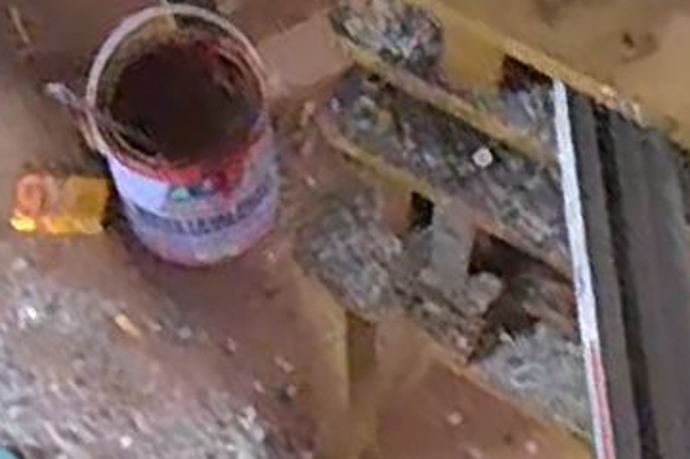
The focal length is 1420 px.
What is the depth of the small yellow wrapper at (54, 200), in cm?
150.0
